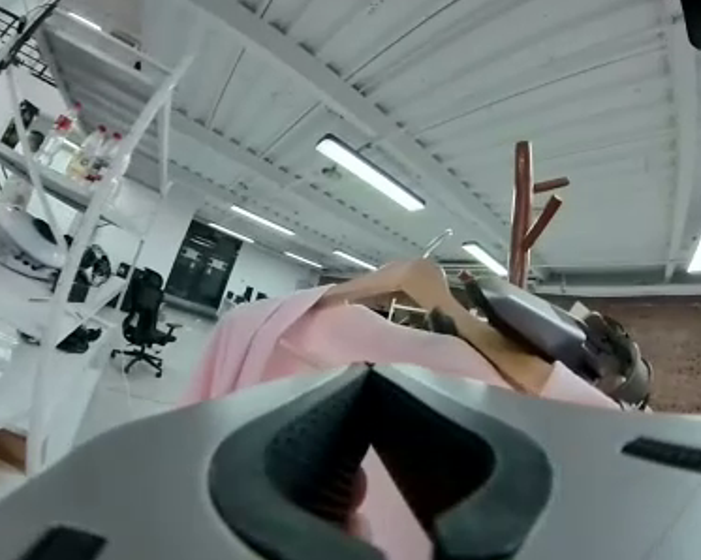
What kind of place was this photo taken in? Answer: It was taken indoors, in a large white workshop-like room with a high ceiling.
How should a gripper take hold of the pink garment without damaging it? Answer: Pinch the fabric gently, without tugging.
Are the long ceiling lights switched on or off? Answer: The long ceiling lights are switched on.
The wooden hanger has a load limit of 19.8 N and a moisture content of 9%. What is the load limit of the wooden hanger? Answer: The wooden hanger's load limit is 19.8 N.
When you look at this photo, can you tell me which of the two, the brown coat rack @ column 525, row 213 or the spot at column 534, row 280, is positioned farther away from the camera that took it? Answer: spot at column 534, row 280
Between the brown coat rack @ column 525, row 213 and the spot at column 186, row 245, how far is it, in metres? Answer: 5.34
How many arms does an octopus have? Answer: An octopus has eight arms.
